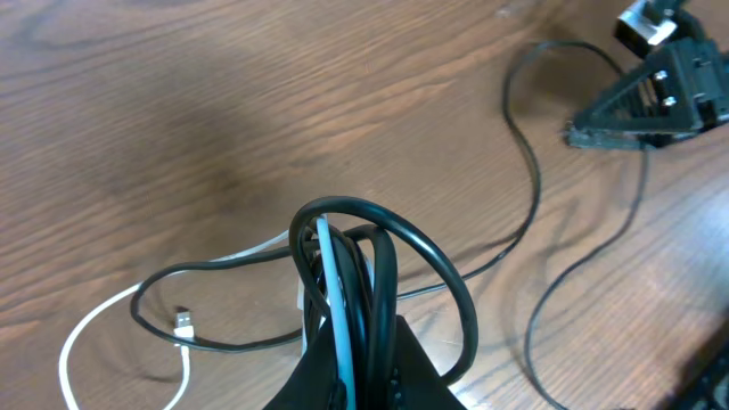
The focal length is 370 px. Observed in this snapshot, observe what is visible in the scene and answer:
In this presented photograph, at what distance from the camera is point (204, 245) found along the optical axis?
32.7 centimetres

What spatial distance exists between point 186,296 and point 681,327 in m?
0.483

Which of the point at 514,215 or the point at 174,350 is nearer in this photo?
the point at 174,350

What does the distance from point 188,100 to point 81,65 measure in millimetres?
106

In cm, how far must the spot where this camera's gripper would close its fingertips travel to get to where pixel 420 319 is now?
25.9

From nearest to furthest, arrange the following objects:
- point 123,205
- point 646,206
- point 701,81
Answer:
point 701,81
point 123,205
point 646,206

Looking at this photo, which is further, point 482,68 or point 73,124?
point 482,68

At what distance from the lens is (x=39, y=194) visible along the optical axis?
31.7 cm

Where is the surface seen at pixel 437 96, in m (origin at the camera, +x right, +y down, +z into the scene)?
(0.076, -0.118, 0.399)

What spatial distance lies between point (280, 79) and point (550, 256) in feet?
1.078

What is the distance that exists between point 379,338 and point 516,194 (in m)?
0.349

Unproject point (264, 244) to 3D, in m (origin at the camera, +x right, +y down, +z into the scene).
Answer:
(-0.093, 0.035, 0.335)

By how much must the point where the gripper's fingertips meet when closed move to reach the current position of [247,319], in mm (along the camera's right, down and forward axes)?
(-102, 64, 222)

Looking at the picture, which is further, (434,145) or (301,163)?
(434,145)

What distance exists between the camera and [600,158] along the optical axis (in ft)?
1.346

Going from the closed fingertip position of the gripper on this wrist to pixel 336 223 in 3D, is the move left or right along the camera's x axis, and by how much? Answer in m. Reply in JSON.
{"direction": "left", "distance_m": 0.028}

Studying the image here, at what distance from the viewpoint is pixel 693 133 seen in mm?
266

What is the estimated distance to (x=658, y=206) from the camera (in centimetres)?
40.6

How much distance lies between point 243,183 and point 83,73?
188 millimetres

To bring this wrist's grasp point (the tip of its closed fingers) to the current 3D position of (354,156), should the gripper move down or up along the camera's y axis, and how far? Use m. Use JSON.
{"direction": "up", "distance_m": 0.082}

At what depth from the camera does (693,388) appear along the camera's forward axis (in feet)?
1.169

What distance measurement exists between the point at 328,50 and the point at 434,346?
1.037 ft

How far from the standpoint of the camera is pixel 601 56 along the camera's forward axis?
0.447 meters

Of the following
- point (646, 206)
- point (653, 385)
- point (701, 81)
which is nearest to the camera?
point (701, 81)

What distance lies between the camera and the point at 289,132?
0.365m

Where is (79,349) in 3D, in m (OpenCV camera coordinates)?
(-0.231, 0.115, 0.294)

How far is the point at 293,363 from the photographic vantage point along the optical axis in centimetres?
31.4
